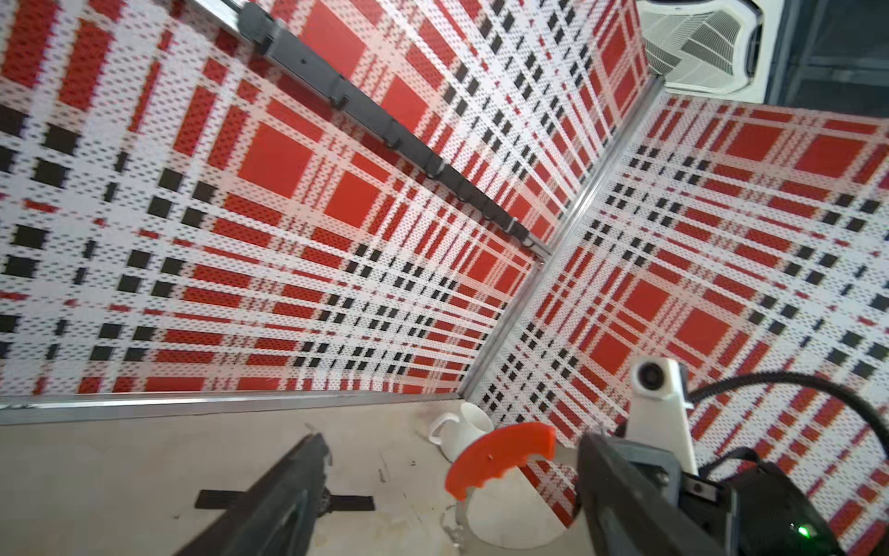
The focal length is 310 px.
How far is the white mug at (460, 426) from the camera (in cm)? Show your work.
Actual size ~ 11.5 cm
Endpoints: (438, 444), (482, 410)
Size in the image = sqrt((482 - 438)**2 + (444 - 410)**2) = 56 px
Depth = focal length * actual size / size in the image = 310 * 11.5 / 56 = 63.7 cm
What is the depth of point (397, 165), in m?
0.500
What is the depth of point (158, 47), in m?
0.299
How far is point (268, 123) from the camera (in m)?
0.379
